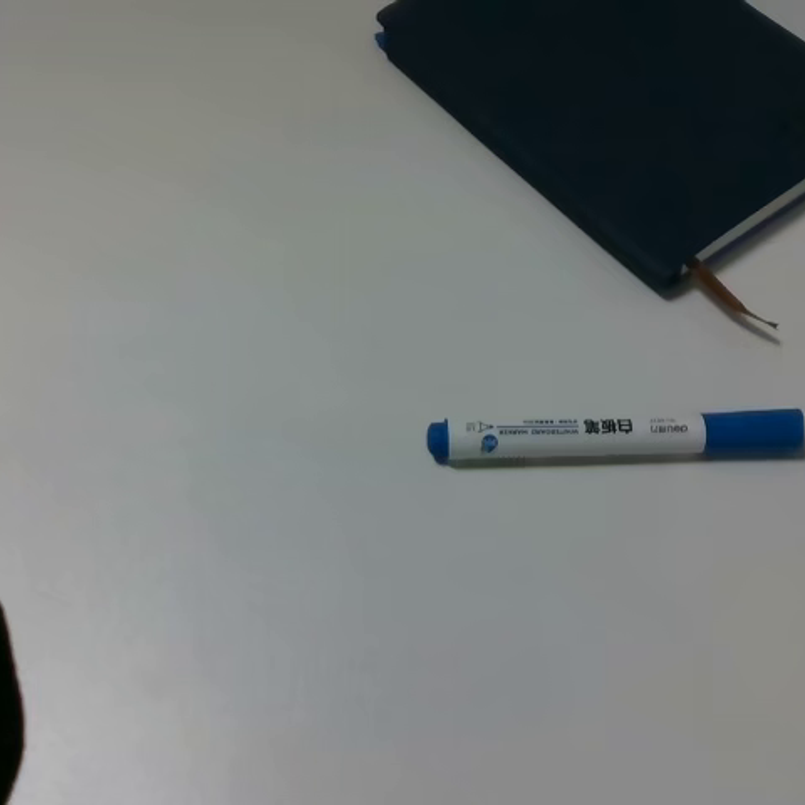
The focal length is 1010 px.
sideways offset of the pen near x=618, y=438 from fingertips ... right: 80 millimetres
forward gap from fingertips along the gripper's axis to the pen near x=618, y=438 ... 245 millimetres
